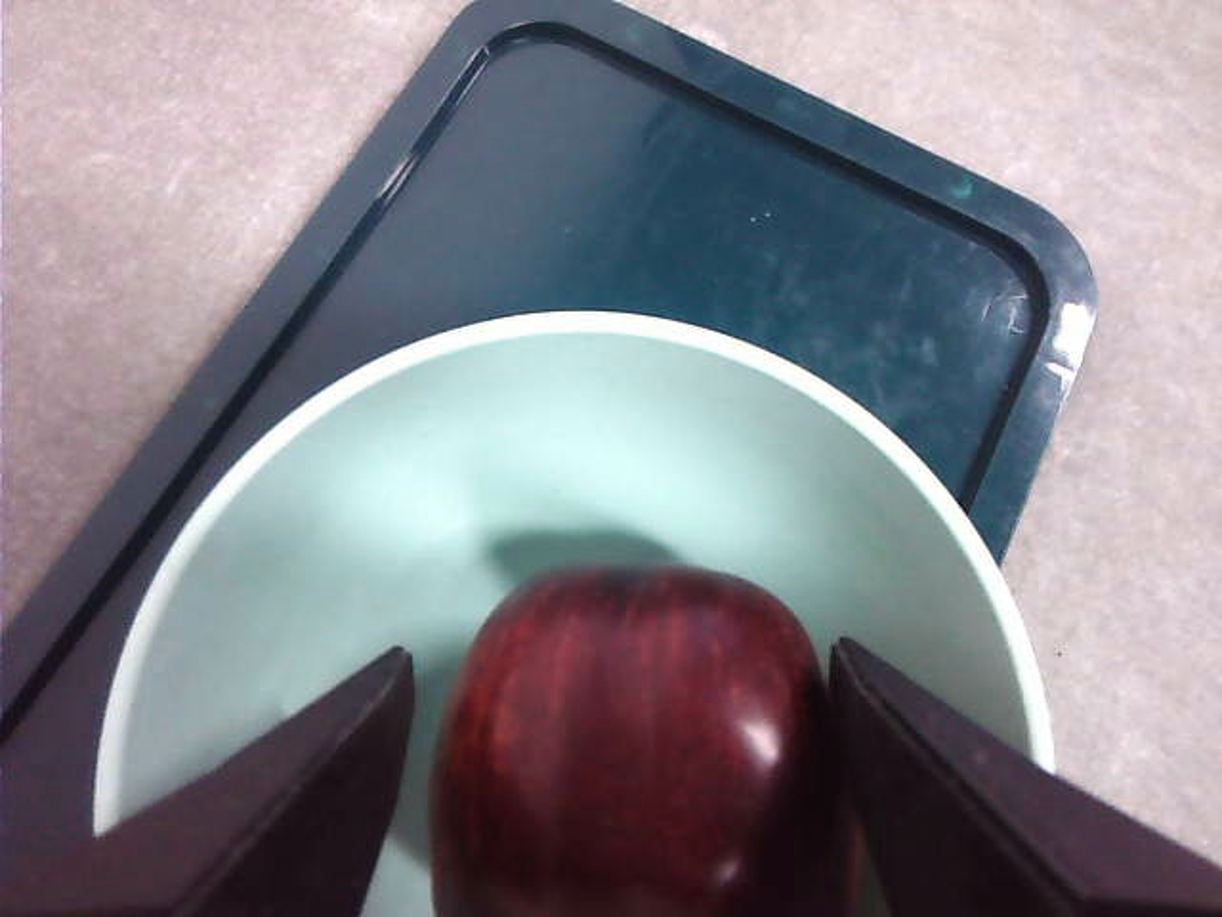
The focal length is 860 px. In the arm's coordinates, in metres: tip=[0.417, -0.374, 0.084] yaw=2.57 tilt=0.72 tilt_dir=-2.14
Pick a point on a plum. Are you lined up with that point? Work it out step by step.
Plum: pixel (638, 736)
Where the gripper would land, going straight down: (632, 668)
Offset right in the picture ~ 0.001 m
Offset up in the picture ~ -0.010 m
Picture right, in the arm's axes = (cos(yaw), sin(yaw)) = (cos(2.57), sin(2.57)) = (-0.841, 0.541)
Picture up, in the arm's axes = (-sin(yaw), cos(yaw)) = (-0.541, -0.841)
Move = offset right * picture right + offset up * picture up = 0.001 * (-0.841, 0.541) + (-0.010) * (-0.541, -0.841) = (0.005, 0.009) m
Goal = tip + move = (0.417, -0.374) + (0.005, 0.009) = (0.422, -0.365) m
Length of the move = sqrt(0.005**2 + 0.009**2) = 0.010 m
Lined up (within 0.02 m)? 0.010 < 0.02, so yes
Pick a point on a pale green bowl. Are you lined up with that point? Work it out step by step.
Pale green bowl: pixel (575, 440)
Where the gripper would land, going straight down: (632, 668)
Offset right in the picture ~ -0.011 m
Offset up in the picture ~ 0.044 m
Picture right, in the arm's axes = (cos(yaw), sin(yaw)) = (cos(2.57), sin(2.57)) = (-0.841, 0.541)
Picture up, in the arm's axes = (-sin(yaw), cos(yaw)) = (-0.541, -0.841)
Move = offset right * picture right + offset up * picture up = -0.011 * (-0.841, 0.541) + 0.044 * (-0.541, -0.841) = (-0.015, -0.043) m
Goal = tip + move = (0.417, -0.374) + (-0.015, -0.043) = (0.402, -0.417) m
Length of the move = sqrt((-0.015)**2 + (-0.043)**2) = 0.046 m
Lined up (within 0.02 m)? 0.046 >= 0.02, so no
